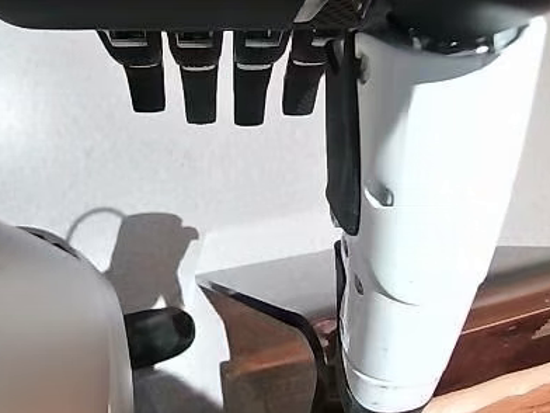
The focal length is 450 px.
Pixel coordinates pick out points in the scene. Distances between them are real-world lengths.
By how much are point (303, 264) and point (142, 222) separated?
0.23m

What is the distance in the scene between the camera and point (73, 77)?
60.4 cm

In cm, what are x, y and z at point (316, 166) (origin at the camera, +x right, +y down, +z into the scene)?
(6.0, -6.0, 68.3)

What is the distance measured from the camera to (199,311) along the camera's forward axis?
58.6 cm

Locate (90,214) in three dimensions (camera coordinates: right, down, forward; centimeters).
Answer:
(-24.0, 1.1, 57.1)

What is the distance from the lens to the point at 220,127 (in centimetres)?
65.3

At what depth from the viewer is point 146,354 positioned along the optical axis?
546 mm

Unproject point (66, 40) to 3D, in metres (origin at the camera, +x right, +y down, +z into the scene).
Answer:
(-0.305, -0.242, 0.614)

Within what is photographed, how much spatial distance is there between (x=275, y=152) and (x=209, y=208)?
132mm

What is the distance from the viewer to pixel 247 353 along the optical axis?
0.59 meters

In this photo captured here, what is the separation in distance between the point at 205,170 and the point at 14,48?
0.32 metres

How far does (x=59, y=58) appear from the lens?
1.984 feet

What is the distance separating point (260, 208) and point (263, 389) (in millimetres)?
226

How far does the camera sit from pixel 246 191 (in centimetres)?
64.1

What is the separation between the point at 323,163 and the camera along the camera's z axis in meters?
0.69

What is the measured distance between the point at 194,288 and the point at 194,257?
0.127 feet

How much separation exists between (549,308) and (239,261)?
1.168 feet

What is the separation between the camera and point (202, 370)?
22.56 inches
